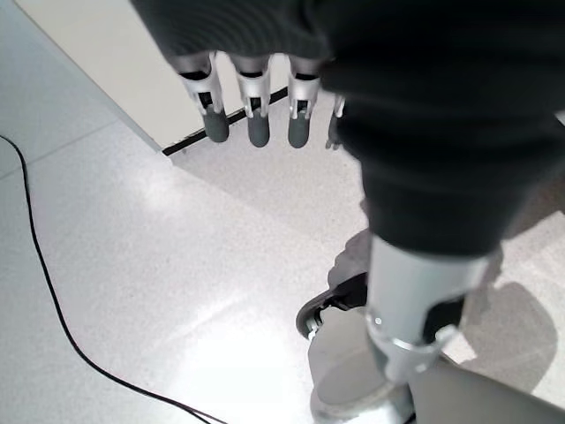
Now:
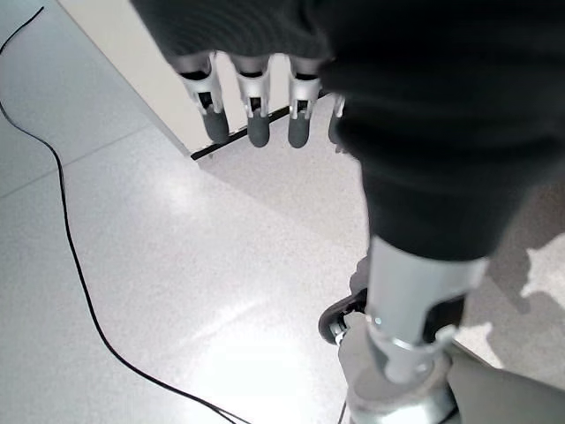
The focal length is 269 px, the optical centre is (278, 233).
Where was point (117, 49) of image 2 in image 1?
[73, 37]
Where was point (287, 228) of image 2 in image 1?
[263, 224]
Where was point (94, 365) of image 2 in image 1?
[64, 372]
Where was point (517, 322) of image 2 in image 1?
[490, 312]
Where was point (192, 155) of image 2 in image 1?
[163, 151]
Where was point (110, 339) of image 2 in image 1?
[81, 344]
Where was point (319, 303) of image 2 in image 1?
[296, 299]
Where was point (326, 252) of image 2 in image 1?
[303, 247]
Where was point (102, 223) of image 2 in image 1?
[70, 223]
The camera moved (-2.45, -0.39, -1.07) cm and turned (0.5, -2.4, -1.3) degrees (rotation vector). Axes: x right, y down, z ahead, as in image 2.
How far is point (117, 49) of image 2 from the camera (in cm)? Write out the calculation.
Same point in image 1: (73, 37)
Lens distortion: small
Corrected for the turn = (73, 37) rotated by (-0.5, 2.4, 1.3) degrees = (96, 42)
Parallax in x = 96 − 117 = -21 px
Pixels from centre = 96 − 278 = -182 px
Depth = (focal length × move right − pixels from centre × move ahead) ÷ parallax = (269 × (-2.45) − (-182) × (-1.07)) ÷ (-21) = (-659.05 − 194.74) ÷ (-21) = -853.79 ÷ (-21) = 40.7 cm
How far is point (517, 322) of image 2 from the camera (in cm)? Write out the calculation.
Same point in image 1: (490, 312)
Lens distortion: small
Corrected for the turn = (490, 312) rotated by (-0.5, 2.4, 1.3) degrees = (508, 322)
Parallax in x = 508 − 517 = -9 px, too small to triangulate
Depth ≈ 45.9 cm
